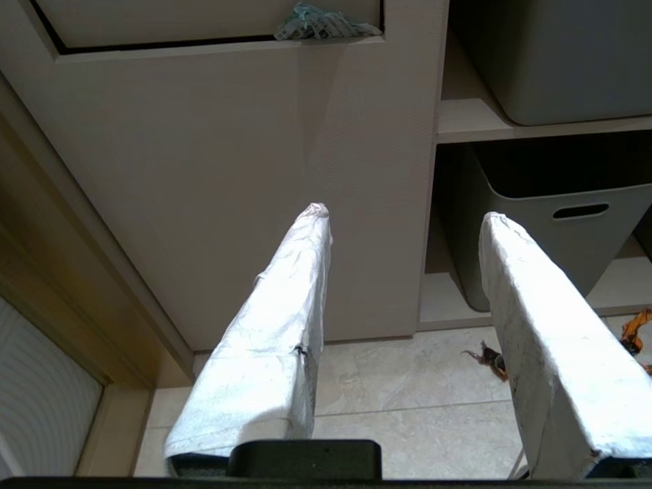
From the camera's point of view, which is nearer: the teal scrap @ 321,24 or the spot at pixel 622,126? Reply in plain English.
It looks like the teal scrap @ 321,24 is nearer.
Give me the range from the camera to the spot at pixel 100,114. Use meters. Reply in plain English.
0.467 meters from the camera.
distance from camera to the spot at pixel 262,167? Use meters. Reply in plain English.
Approximately 0.521 meters.
Order the spot at pixel 104,294 and the spot at pixel 470,117 by distance to the camera: which is closest? Reply in plain English.
The spot at pixel 470,117 is nearer.
Give me the range from the camera to the spot at pixel 516,41. Use meters. Reply in plain English.
Depth: 0.438 meters.
Distance from the spot at pixel 622,126 to the teal scrap @ 321,24? Use meters. Reply in plain English.
I get 0.364 meters.
Estimate depth: the spot at pixel 46,201. Use meters. Reply in plain English.
Somewhere near 0.502 meters.
